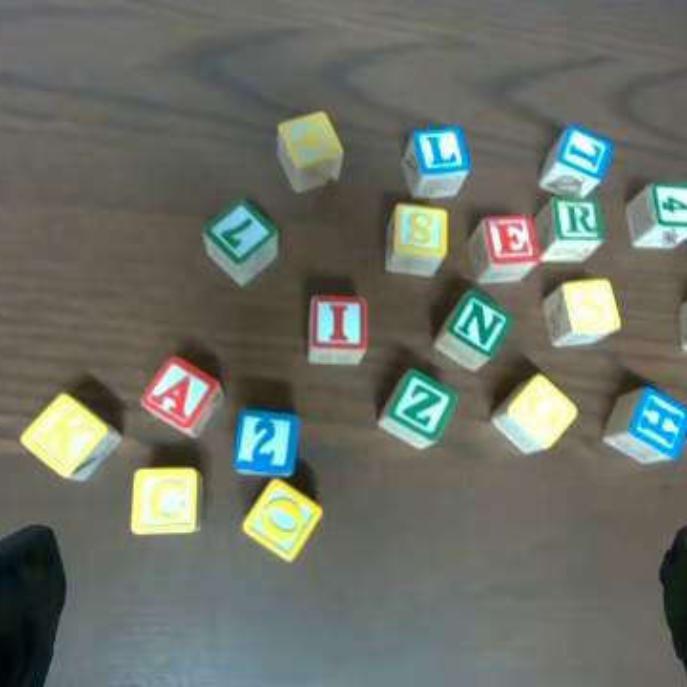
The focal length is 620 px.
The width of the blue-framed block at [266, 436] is 3.1 centimetres.
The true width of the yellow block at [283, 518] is 3.0 centimetres.
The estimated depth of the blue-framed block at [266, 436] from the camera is 31.0 centimetres.
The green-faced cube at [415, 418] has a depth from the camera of 32.2 centimetres.
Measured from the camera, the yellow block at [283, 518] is 30.0 centimetres away.
